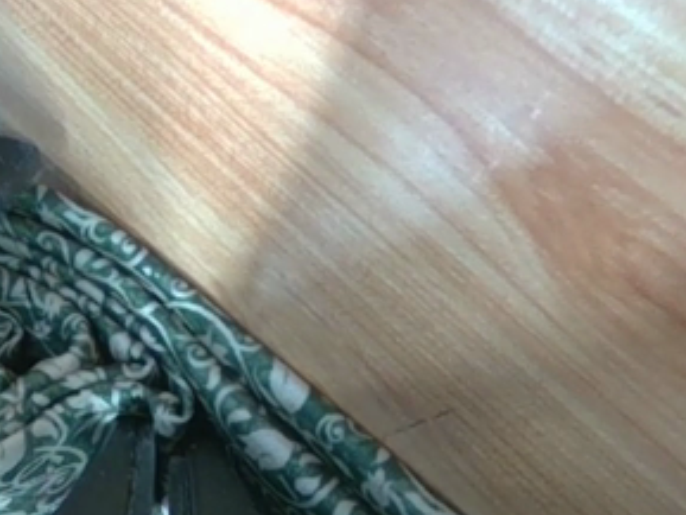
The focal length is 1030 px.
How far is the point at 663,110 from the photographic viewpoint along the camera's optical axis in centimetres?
7.1

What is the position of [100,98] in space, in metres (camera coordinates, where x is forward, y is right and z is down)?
(0.122, -0.029, -0.019)

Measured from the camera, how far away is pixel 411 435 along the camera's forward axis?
4.45 inches

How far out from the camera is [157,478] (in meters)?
0.119

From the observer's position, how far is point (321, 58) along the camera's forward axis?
9.1 cm

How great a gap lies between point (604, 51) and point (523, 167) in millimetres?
13

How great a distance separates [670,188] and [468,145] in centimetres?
1.7

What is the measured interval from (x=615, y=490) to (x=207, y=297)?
0.185ft

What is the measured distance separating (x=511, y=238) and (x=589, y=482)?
25 millimetres

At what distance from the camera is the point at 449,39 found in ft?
0.262

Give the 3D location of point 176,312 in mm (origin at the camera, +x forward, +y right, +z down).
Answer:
(130, -22, 7)

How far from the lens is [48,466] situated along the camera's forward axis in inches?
5.01

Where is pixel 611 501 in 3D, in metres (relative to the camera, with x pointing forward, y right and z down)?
(0.095, 0.023, 0.022)

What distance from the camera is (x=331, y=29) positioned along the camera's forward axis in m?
0.088

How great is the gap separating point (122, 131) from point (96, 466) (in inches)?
1.59

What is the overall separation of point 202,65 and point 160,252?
3.6cm

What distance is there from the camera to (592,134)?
0.075 meters

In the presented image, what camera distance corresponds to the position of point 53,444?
12.8cm
